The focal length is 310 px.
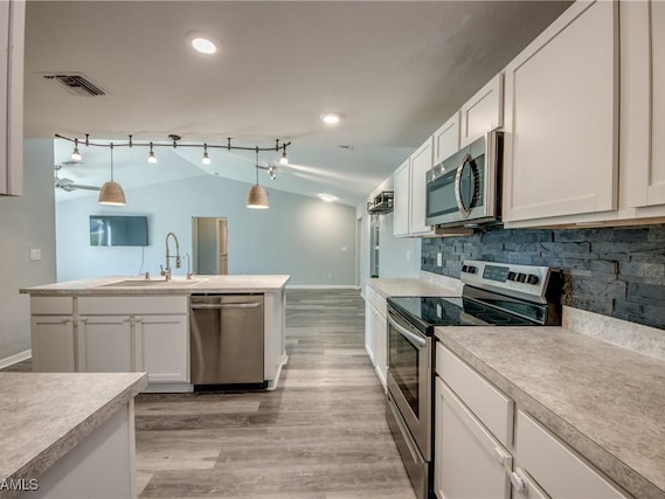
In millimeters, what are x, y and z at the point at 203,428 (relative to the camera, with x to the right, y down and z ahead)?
(-884, 1231, 2114)

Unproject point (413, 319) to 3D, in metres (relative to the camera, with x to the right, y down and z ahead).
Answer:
(0.40, 0.35, 1.53)

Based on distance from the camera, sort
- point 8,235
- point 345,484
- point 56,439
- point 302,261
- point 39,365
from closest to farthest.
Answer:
point 56,439
point 345,484
point 39,365
point 8,235
point 302,261

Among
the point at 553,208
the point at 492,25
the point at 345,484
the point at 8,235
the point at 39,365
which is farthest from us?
the point at 8,235

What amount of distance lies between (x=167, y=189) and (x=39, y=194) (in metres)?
5.04

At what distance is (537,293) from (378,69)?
1.44 meters

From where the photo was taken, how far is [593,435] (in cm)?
61

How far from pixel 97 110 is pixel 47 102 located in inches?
11.1

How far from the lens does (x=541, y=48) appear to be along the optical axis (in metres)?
1.12

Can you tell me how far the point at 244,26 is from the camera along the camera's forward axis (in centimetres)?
142

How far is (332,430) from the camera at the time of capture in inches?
82.4

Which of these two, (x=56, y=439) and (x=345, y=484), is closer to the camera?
(x=56, y=439)

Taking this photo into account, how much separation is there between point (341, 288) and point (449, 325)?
23.9 ft

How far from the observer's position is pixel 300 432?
206cm

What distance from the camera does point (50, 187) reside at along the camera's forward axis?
3.61 meters

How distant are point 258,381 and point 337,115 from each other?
2286 millimetres

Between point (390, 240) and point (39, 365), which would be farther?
point (390, 240)

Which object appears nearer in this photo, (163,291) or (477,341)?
(477,341)

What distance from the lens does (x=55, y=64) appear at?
1.72 meters

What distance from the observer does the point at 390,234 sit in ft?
15.4

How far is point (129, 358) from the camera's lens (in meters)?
2.52

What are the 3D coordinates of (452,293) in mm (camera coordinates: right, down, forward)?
(914, 337, 2331)

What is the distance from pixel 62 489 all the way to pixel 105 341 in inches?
89.9
